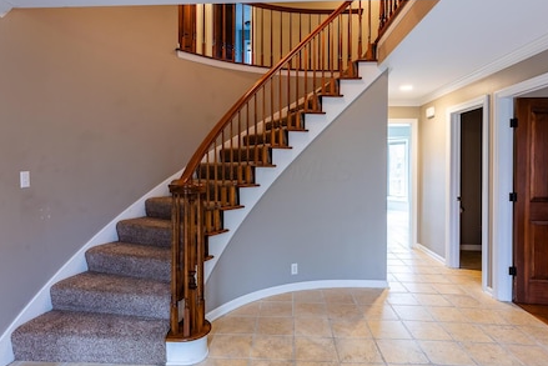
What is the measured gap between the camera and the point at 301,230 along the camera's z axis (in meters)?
3.73

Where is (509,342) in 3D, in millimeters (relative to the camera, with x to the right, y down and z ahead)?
(1792, 1208, 2712)

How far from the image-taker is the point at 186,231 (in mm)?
2401

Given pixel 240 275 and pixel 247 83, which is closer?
pixel 240 275

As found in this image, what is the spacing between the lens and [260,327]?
9.63 feet

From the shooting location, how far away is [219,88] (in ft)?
14.0

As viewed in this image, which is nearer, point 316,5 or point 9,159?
point 9,159

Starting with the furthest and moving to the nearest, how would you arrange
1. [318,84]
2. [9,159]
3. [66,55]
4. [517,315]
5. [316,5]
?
[316,5] → [318,84] → [517,315] → [66,55] → [9,159]

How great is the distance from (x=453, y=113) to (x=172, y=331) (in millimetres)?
4053

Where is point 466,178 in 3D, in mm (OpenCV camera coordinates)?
(3042, -88, 5541)

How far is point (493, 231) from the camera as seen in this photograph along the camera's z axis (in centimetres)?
360

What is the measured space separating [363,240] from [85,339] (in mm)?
2719

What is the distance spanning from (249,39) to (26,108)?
12.0 ft

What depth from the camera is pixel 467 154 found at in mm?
5538

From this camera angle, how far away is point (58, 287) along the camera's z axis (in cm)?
267

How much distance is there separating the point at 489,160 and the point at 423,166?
5.76 ft

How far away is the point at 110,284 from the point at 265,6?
150 inches

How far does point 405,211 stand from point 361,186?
671 cm

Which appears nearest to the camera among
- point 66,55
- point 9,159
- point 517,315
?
point 9,159

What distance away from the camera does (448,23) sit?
98.5 inches

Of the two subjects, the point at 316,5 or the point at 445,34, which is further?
the point at 316,5

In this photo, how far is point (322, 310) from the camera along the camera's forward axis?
3.28 m

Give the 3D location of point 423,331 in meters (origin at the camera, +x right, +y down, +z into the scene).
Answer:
(1.21, 1.20, 2.88)
